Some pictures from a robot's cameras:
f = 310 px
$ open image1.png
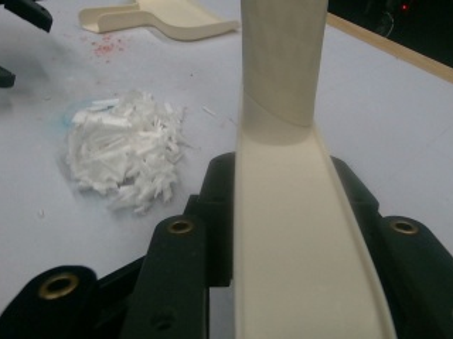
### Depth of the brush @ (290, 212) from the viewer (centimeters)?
Its depth is about 7.8cm.

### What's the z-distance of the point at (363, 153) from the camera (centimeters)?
Looks like 27.0cm.

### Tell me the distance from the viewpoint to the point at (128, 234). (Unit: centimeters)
20.5cm from the camera.

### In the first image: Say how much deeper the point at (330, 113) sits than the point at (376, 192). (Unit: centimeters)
Roughly 7.1cm farther from the camera.

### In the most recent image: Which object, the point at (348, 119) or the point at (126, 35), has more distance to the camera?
That would be the point at (126, 35).

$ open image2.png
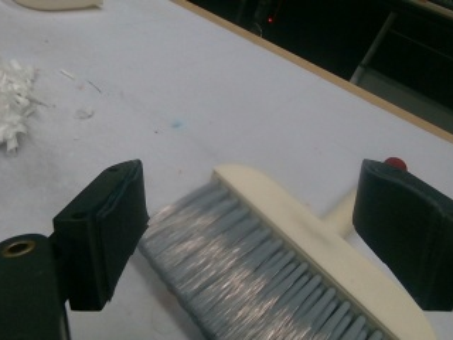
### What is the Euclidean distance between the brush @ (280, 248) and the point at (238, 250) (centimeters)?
~2.8cm

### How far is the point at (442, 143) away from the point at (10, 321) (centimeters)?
They're about 46.0cm apart.

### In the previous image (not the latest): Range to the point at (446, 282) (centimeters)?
About 5.3cm from the camera.

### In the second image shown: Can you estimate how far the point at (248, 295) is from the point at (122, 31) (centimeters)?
My estimate is 35.7cm.

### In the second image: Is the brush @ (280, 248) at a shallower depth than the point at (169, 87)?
Yes

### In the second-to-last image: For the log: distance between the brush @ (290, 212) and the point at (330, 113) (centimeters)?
My estimate is 25.9cm.

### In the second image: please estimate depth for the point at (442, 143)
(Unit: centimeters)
The camera is 38.6cm from the point at (442, 143).

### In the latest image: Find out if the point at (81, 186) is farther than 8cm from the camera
Yes

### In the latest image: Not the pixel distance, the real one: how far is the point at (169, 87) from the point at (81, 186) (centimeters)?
Estimated: 15.7cm.

